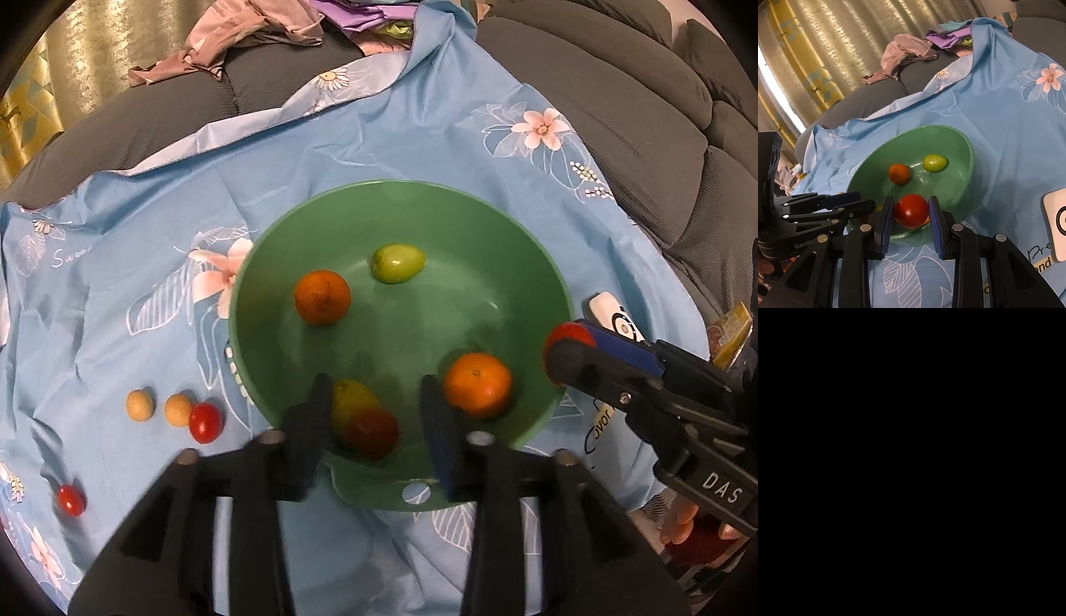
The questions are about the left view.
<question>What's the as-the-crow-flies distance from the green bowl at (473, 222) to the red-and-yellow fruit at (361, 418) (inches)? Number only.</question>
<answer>6.6</answer>
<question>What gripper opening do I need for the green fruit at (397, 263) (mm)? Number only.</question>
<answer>33</answer>
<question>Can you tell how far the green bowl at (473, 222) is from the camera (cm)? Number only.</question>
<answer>21.6</answer>
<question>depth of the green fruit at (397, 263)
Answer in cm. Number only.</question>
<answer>23.3</answer>
